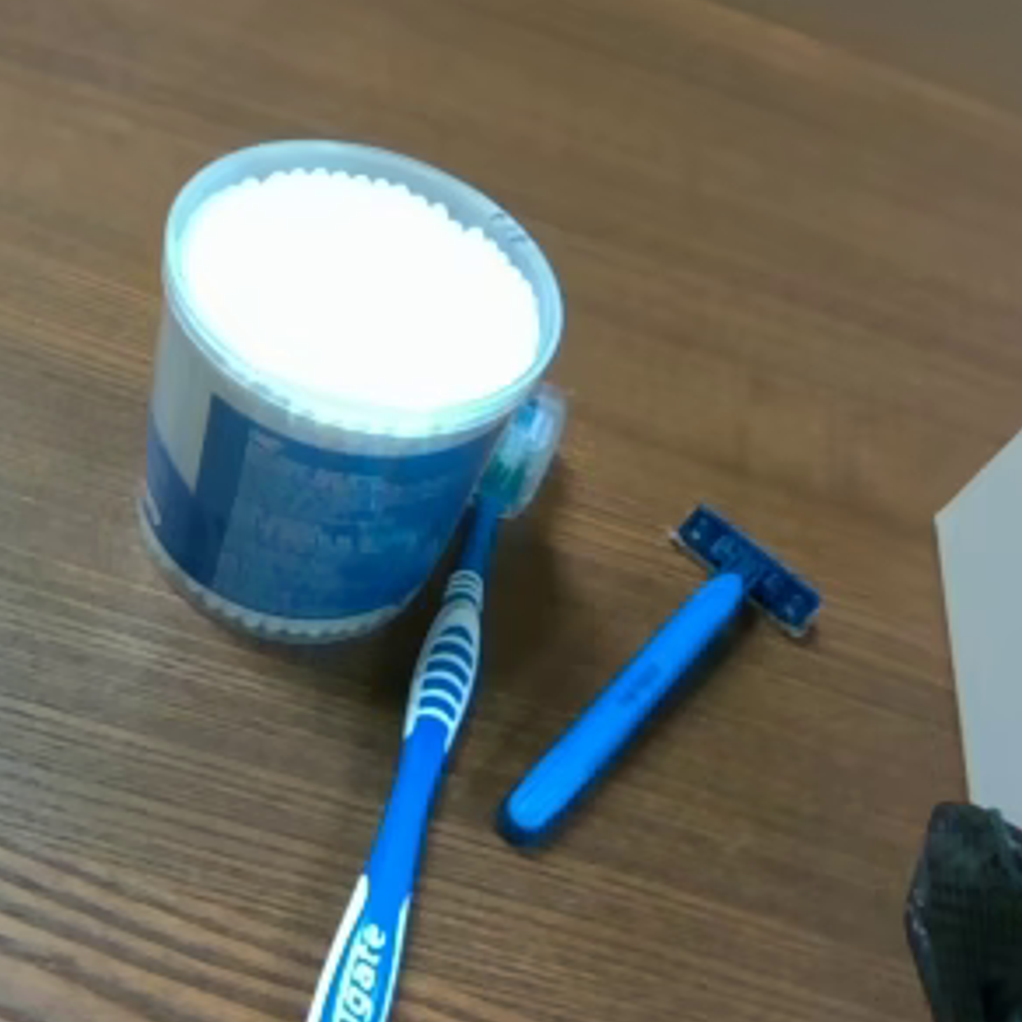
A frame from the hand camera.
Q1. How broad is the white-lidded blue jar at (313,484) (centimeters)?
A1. It measures about 7.0 cm.

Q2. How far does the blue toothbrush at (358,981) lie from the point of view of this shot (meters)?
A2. 0.213 m or so.

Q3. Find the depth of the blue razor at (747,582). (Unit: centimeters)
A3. I'd estimate 29.8 cm.

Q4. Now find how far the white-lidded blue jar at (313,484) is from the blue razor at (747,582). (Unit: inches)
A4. About 5.4 in apart.

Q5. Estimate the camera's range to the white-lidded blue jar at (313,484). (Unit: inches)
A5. The depth is 8.6 in.

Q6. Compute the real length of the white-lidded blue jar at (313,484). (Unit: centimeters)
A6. It measures roughly 11.0 cm.

